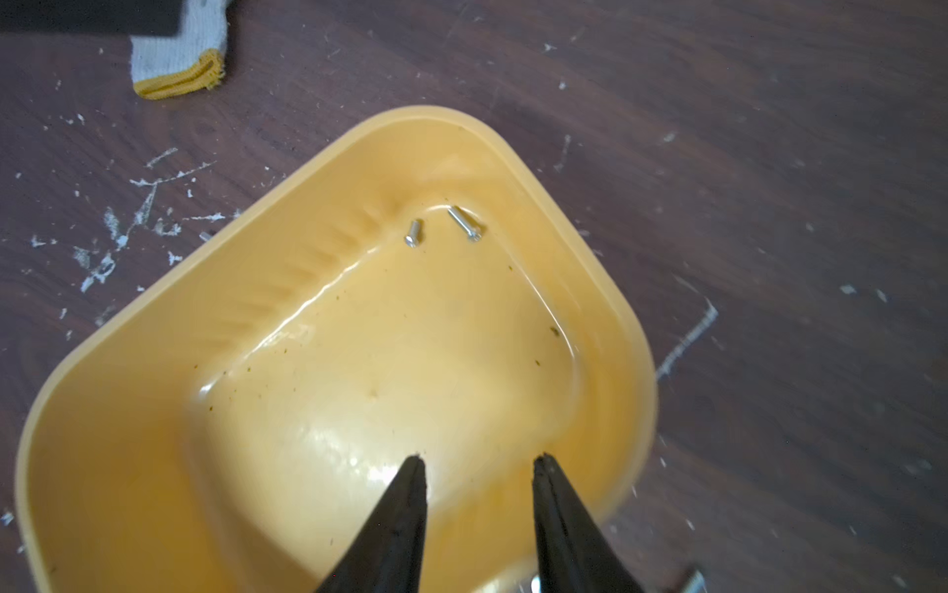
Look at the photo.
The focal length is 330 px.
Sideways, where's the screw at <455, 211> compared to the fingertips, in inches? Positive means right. -0.5
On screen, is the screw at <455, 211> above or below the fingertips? above
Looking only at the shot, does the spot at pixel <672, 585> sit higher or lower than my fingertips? lower
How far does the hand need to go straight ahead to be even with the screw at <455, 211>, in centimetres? 12.8
